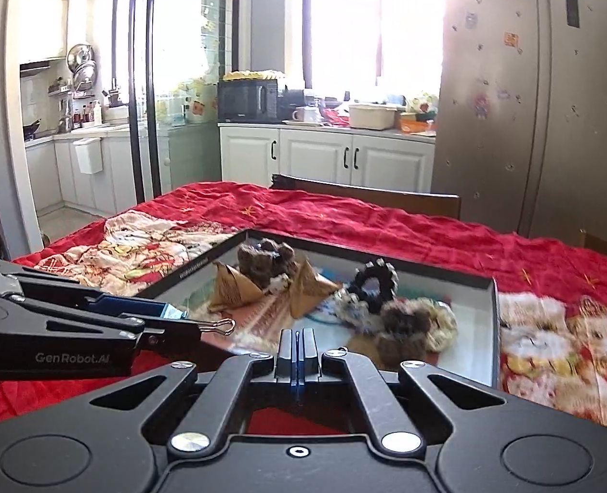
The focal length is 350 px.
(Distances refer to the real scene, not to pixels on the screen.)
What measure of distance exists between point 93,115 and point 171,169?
6.491 feet

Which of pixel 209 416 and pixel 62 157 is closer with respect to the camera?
pixel 209 416

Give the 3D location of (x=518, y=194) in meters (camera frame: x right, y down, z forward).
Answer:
(0.838, -0.203, 1.211)

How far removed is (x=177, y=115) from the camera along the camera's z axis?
6.537 feet

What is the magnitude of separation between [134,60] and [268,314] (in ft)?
6.042

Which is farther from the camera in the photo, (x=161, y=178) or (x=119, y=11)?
(x=119, y=11)

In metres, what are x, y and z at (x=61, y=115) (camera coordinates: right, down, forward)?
(-2.673, -1.470, 3.133)

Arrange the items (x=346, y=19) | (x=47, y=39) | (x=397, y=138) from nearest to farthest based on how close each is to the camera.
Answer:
(x=397, y=138) < (x=346, y=19) < (x=47, y=39)

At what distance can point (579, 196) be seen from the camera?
42.53 inches

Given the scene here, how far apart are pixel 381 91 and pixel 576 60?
1256mm

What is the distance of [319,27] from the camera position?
211.2 cm

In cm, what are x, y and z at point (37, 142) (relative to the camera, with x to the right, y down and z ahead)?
(-270.1, -107.4, 280.3)

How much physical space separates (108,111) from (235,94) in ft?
6.514

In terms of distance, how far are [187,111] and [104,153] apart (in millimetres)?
1020

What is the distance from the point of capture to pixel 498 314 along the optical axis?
29.3cm

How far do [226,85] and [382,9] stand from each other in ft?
3.671

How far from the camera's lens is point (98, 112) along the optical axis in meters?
3.117

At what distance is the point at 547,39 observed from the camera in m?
0.935

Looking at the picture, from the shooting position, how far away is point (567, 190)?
3.620 feet

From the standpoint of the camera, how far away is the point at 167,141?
1.995 metres

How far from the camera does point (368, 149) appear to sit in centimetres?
180.7

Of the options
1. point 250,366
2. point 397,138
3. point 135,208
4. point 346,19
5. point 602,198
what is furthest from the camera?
point 346,19
